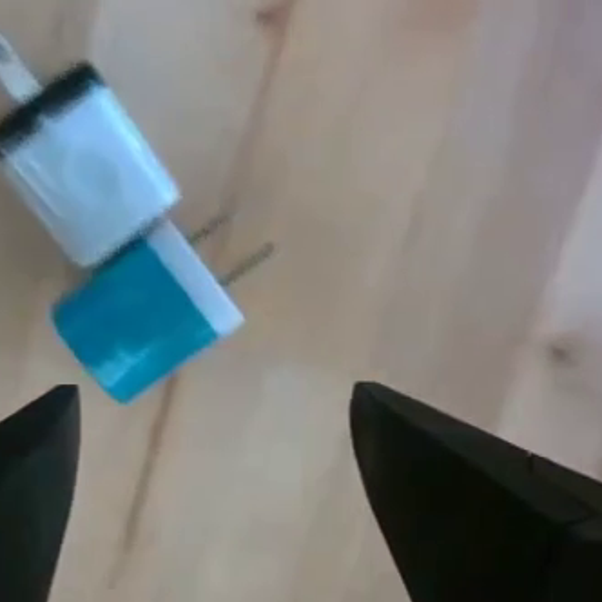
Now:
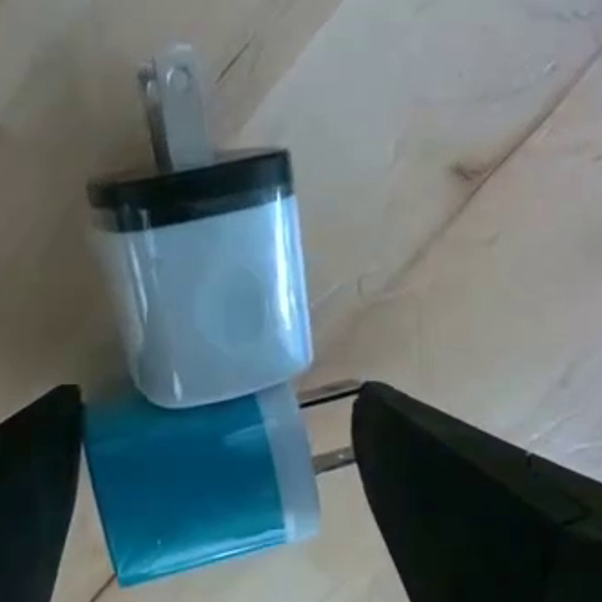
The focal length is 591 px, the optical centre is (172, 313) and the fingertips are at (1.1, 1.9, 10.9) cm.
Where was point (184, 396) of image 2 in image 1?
[95, 253]
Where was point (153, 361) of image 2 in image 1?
[67, 236]
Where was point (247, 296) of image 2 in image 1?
[100, 166]
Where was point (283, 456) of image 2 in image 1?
[186, 277]
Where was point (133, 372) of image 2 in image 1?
[61, 253]
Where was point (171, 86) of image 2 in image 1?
out of view
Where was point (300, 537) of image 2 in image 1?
[229, 330]
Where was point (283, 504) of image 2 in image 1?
[203, 311]
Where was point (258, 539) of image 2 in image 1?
[196, 340]
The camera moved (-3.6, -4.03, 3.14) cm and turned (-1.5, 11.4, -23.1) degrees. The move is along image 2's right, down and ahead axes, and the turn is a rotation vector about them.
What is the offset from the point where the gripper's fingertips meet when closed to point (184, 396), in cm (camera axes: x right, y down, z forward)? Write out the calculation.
In image 1: (95, 253)
Lens distortion: small
With the camera's turn undone = (95, 253) rotated by (1.5, -11.4, 23.1) degrees = (8, 184)
Parallax in y = 184 − 396 = -212 px
Pixels from centre = 184 − 313 = -129 px
Depth = (focal length × move down − pixels from centre × move ahead) ÷ parallax = (591 × (-4.03) − (-129) × 3.14) ÷ (-212) = (-2381.73 − (-405.06)) ÷ (-212) = -1976.67 ÷ (-212) = 9.3 cm
Right of the camera = (x − centre x) × depth ÷ focal length = (184 − 172) × 9.3 ÷ 591 = 0.2 cm
Down from the camera = (y − centre y) × depth ÷ focal length = (396 − 313) × 9.3 ÷ 591 = 1.3 cm
From the fingertips = (right, down, depth) − fingertips = (0.2, 1.3, 9.3) − (1.1, 1.9, 10.9) = (-0.9, -0.6, -1.6) cm
Is that point where the fingertips would close? maybe
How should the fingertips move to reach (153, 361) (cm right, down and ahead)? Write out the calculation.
In image 1: (67, 236)
Lens distortion: small
With the camera's turn undone = (67, 236) rotated by (1.5, -11.4, 23.1) degrees = (-13, 155)
Parallax in y = 155 − 361 = -206 px
Pixels from centre = 155 − 313 = -158 px
Depth = (focal length × move down − pixels from centre × move ahead) ÷ parallax = (591 × (-4.03) − (-158) × 3.14) ÷ (-206) = (-2381.73 − (-496.12)) ÷ (-206) = -1885.61 ÷ (-206) = 9.2 cm
Right of the camera = (x − centre x) × depth ÷ focal length = (153 − 172) × 9.2 ÷ 591 = -0.3 cm
Down from the camera = (y − centre y) × depth ÷ focal length = (361 − 313) × 9.2 ÷ 591 = 0.7 cm
From the fingertips = (right, down, depth) − fingertips = (-0.3, 0.7, 9.2) − (1.1, 1.9, 10.9) = (-1.4, -1.2, -1.7) cm
Is that point where the fingertips would close? maybe
